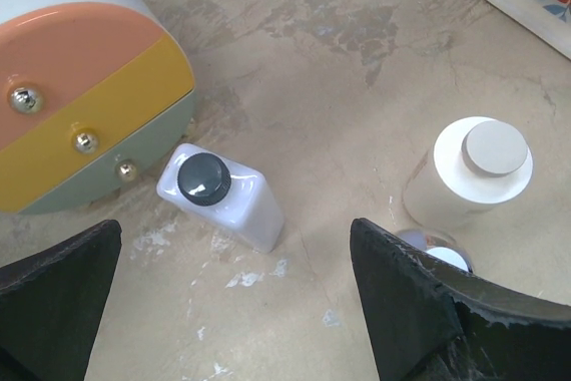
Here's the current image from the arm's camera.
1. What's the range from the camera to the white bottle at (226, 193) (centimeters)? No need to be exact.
27 centimetres
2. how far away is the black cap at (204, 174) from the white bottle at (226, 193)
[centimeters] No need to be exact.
2 centimetres
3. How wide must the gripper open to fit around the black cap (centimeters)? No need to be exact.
4 centimetres
